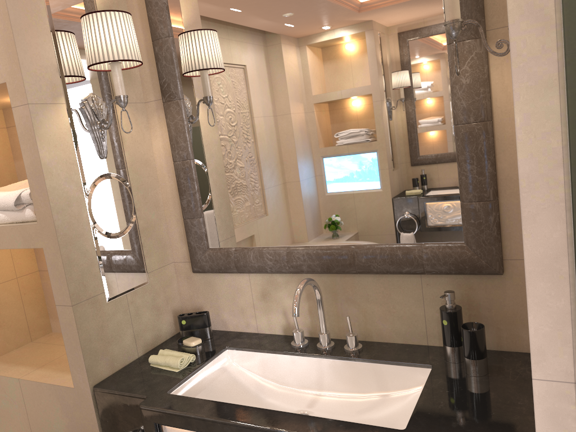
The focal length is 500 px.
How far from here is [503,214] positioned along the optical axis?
1.42m

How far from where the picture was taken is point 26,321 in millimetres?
2184

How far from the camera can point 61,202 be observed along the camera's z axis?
158cm

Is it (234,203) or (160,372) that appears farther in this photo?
(234,203)

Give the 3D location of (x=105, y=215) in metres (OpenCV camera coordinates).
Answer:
(-0.63, 0.00, 1.73)

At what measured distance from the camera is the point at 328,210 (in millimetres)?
1642

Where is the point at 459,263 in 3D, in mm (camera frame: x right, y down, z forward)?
(504, 139, 1463)

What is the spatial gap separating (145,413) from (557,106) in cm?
134

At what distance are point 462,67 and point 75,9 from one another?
4.10 ft

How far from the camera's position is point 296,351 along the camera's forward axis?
1.69 meters

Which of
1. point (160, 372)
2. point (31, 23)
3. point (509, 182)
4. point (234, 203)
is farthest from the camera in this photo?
point (234, 203)

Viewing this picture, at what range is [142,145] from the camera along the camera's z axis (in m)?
1.91

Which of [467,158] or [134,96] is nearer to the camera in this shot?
[467,158]

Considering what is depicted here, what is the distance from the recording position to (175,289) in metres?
2.03

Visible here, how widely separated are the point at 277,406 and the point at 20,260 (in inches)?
52.6

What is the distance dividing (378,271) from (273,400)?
1.78ft

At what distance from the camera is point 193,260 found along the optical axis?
6.32 ft

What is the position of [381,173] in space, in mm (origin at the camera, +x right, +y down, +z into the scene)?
(288, -131, 1536)

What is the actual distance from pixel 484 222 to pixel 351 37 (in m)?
0.67

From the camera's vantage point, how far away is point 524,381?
1.31 metres

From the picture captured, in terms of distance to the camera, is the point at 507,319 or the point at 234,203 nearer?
the point at 507,319

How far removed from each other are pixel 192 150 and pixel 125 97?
32 centimetres

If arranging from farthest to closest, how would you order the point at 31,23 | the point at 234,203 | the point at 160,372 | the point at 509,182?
the point at 234,203
the point at 160,372
the point at 31,23
the point at 509,182
